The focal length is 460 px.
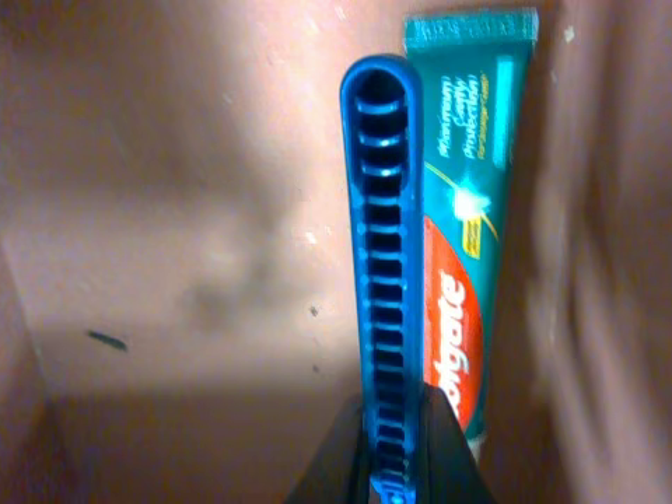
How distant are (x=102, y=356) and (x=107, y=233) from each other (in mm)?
49

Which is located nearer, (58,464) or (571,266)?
(571,266)

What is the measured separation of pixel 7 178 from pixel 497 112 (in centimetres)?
15.9

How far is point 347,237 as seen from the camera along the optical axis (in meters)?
0.15

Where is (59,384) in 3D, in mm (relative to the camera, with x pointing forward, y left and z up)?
(185, 107, -51)

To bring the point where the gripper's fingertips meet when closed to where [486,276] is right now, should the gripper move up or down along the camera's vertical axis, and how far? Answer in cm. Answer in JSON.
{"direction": "up", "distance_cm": 2.7}

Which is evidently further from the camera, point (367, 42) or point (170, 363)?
point (170, 363)

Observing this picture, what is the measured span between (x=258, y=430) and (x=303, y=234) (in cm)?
8.2

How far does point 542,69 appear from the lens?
12.2cm

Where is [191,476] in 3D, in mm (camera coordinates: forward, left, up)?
(191, 59, -92)

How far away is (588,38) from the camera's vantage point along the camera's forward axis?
116 millimetres

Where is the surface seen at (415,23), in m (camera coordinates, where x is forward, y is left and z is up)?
(0.123, -0.022, 0.063)

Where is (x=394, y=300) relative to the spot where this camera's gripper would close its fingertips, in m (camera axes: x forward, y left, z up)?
(-0.021, -0.001, 0.027)

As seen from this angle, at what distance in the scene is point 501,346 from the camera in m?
0.15

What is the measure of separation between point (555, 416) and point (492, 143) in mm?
98

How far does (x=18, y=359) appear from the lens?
0.17 m

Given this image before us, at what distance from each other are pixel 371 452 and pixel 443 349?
0.189 feet

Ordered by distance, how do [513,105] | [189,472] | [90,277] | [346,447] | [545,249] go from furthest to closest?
[189,472] → [90,277] → [545,249] → [513,105] → [346,447]

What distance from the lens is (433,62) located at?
4.76 inches

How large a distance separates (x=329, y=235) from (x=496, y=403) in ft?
0.28

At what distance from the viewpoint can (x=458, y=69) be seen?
0.12m

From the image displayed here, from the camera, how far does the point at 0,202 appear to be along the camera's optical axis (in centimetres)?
16.4

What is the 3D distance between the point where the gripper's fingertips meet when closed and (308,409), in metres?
0.08

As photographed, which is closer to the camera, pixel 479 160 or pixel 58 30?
pixel 479 160

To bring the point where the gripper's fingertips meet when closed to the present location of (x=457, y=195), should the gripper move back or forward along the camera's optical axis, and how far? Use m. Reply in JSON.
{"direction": "forward", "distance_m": 0.028}

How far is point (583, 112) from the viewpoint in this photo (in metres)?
0.12

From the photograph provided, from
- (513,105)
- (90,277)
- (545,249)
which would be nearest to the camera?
(513,105)
